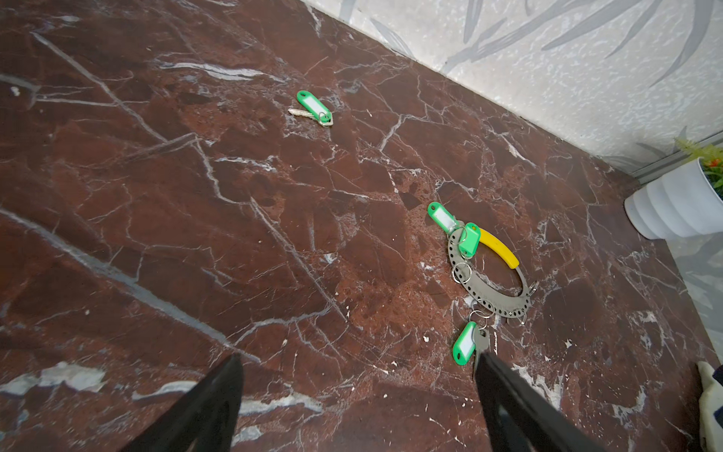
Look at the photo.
direction to move the key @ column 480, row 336 to reach the green tag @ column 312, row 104, left or right: left
the on-screen vertical direction for getting the key to the green tag is up
